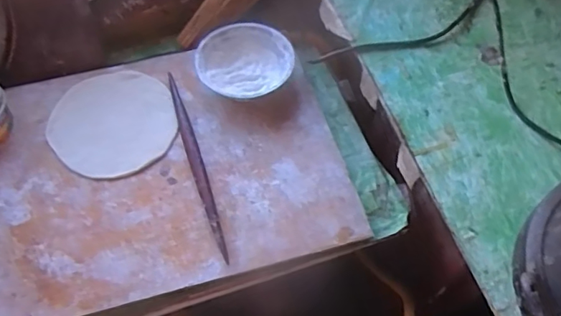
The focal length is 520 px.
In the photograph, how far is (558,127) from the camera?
30.34 inches

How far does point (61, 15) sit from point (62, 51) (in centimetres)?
6.1

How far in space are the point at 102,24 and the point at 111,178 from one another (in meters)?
0.304

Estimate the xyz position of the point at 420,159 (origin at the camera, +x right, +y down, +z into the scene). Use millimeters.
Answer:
(197, 3, 747)

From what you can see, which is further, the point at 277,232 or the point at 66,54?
the point at 66,54

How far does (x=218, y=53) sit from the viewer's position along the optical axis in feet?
3.063

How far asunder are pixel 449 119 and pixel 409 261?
1.324 feet

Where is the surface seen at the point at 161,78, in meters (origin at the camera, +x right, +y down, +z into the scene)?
(-0.212, -0.140, 0.920)

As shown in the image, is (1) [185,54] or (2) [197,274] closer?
(2) [197,274]

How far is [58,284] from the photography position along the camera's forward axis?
2.373 ft

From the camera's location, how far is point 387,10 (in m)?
0.888

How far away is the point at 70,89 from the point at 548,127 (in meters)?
0.768

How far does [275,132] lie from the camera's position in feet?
2.872

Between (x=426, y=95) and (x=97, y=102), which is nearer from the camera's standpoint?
(x=426, y=95)

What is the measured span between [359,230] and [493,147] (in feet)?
0.733

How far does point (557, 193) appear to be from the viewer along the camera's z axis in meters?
0.621

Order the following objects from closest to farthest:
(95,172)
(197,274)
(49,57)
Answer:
(197,274) → (95,172) → (49,57)

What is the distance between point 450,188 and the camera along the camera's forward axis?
718 mm

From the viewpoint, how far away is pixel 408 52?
830 mm

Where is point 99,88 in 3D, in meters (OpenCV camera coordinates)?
(-0.315, -0.120, 0.900)

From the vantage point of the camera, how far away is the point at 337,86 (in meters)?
0.961

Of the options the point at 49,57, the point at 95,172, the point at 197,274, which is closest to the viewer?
the point at 197,274

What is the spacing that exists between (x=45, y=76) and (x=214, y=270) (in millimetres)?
483
